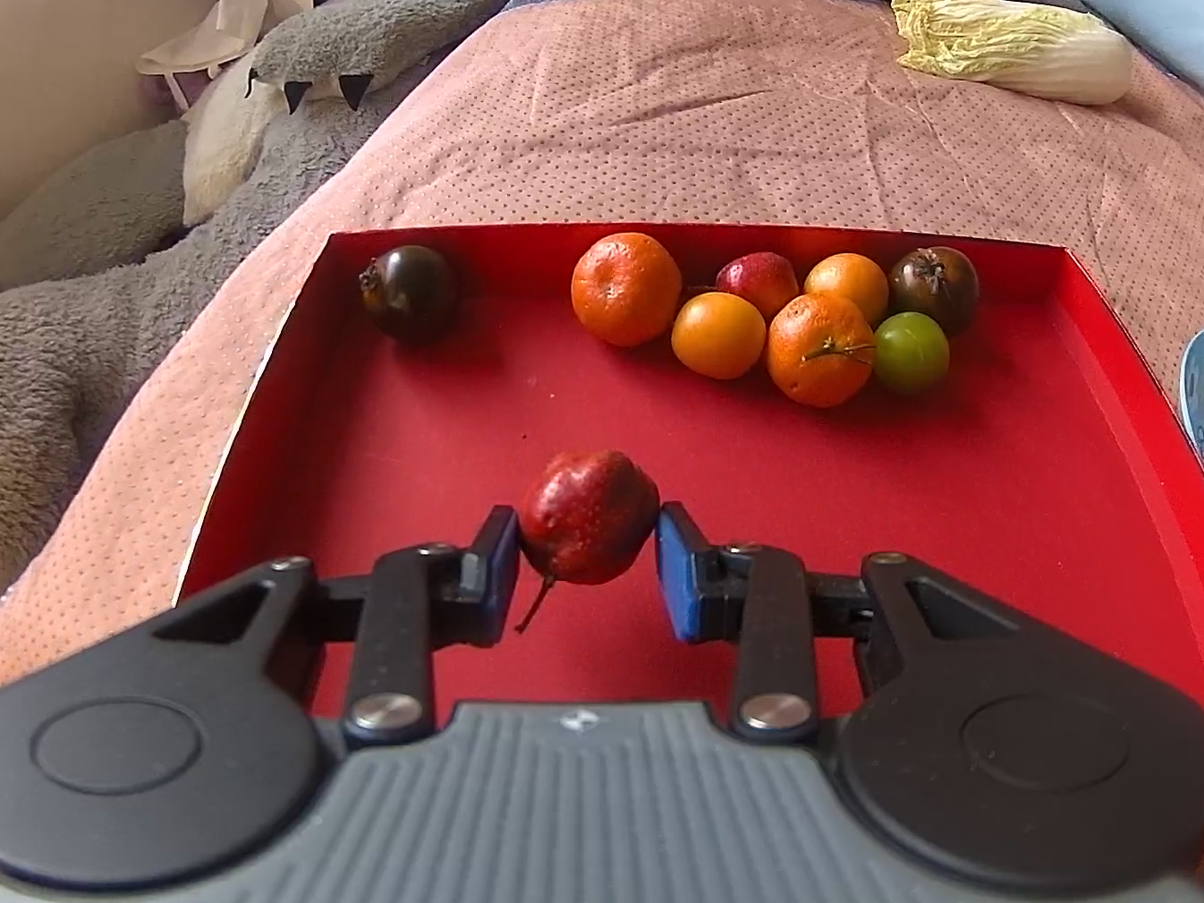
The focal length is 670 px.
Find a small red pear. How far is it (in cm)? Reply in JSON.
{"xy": [589, 515], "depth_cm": 13.7}
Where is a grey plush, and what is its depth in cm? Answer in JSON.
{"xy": [81, 310], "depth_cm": 55.7}
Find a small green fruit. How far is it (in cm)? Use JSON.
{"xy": [913, 352], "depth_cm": 21.5}
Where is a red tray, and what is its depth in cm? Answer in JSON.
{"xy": [1021, 506], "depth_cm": 19.6}
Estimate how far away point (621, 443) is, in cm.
22.3
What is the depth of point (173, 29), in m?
0.99
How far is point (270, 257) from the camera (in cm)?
32.4
